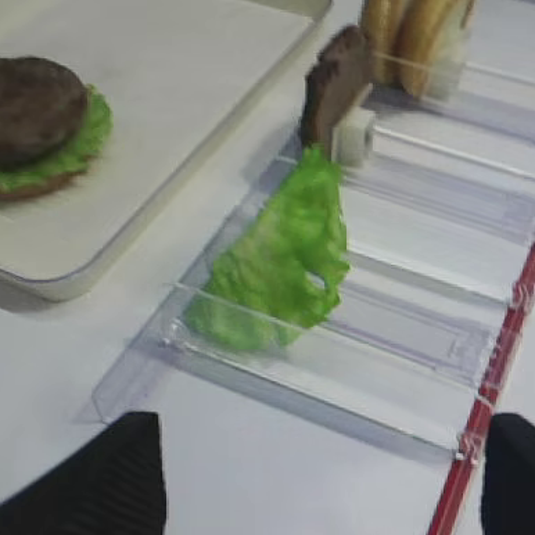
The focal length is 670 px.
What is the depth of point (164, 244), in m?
0.414
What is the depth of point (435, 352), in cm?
37.2
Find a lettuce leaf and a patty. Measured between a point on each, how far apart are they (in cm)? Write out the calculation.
Lettuce leaf: pixel (286, 268), depth ≈ 33.4 cm
Patty: pixel (11, 111), depth ≈ 42.3 cm
Offset across the image ≈ 20.3 cm
Depth offset = 42.3 − 33.4 = 8.9 cm
Straight-line distance = √(offset across the image² + depth offset²) = √(20.3² + 8.9²) = 22.2 cm
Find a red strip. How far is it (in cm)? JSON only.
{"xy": [460, 473], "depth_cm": 32.8}
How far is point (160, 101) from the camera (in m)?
0.497
